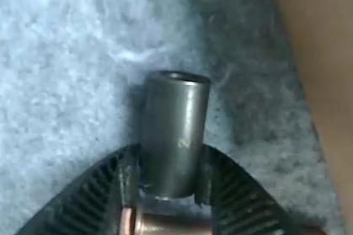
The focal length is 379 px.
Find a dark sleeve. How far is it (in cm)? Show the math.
Position in the image: (175, 118)
Edges: (139, 130), (202, 138)
Span in the image = √((202 − 139)² + (138 − 130)²) = 64 px
True span ≈ 1.8 cm
Distance from the camera = focal length × true span / span in the image = 379 × 1.8 / 64 = 10.7 cm
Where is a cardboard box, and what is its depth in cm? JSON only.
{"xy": [319, 51], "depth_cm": 9.7}
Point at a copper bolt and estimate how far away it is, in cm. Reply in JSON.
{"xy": [177, 230], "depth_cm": 11.9}
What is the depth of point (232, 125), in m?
0.120
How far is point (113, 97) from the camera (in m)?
0.115
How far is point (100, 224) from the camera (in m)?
0.088
